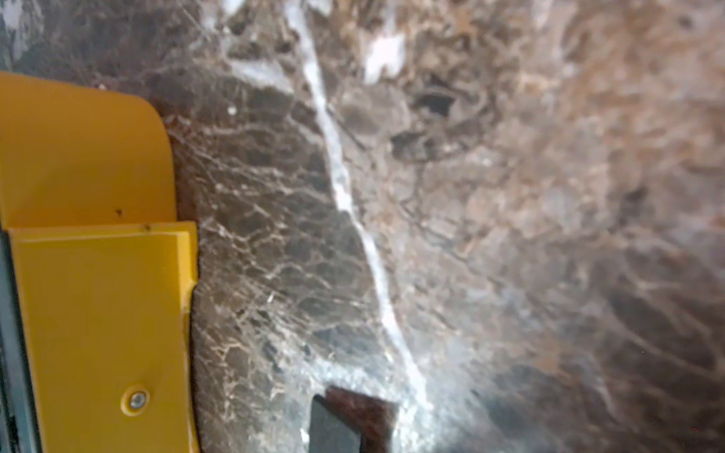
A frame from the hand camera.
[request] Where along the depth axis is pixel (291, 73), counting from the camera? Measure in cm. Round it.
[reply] Around 10 cm
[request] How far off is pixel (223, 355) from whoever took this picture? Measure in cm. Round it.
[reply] Around 12 cm
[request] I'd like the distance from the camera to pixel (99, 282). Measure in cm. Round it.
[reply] Around 11 cm
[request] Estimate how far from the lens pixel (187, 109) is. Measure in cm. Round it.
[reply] Around 12 cm
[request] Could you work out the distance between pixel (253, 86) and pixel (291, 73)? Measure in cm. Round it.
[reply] Around 1 cm
